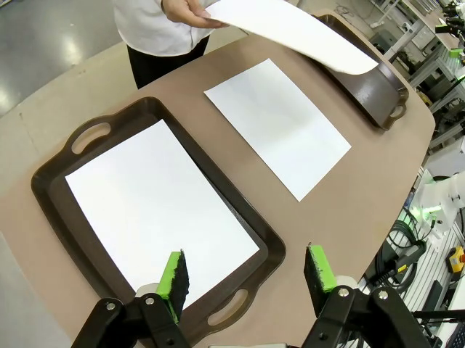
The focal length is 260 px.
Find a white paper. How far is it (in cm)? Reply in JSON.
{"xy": [283, 126], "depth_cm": 54.8}
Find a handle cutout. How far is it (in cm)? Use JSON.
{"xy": [97, 130], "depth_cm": 43.8}
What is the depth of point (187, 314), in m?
0.379
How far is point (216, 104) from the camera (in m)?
0.525
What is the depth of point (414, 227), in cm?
73.9
